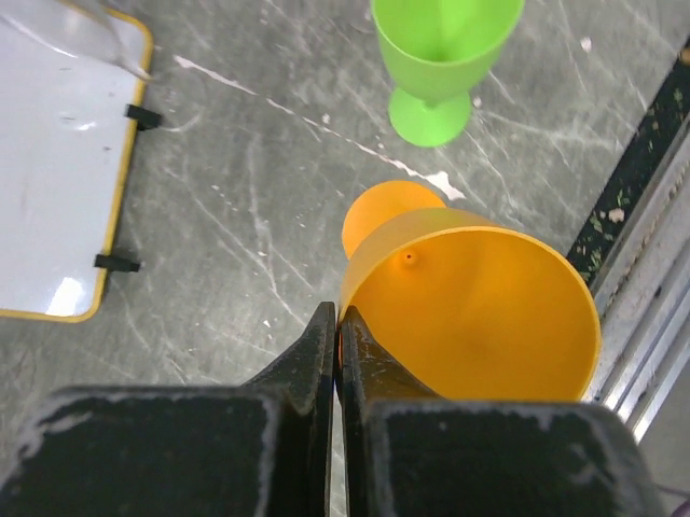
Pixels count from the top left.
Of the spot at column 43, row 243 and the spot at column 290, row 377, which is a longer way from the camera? spot at column 43, row 243
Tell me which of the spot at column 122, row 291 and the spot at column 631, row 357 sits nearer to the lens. spot at column 631, row 357
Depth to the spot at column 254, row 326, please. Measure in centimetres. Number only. 40.9
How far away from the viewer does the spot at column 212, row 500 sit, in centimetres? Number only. 2.9
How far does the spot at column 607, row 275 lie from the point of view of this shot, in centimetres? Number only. 36.7
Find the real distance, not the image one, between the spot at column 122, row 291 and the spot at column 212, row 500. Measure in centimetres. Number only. 45.8
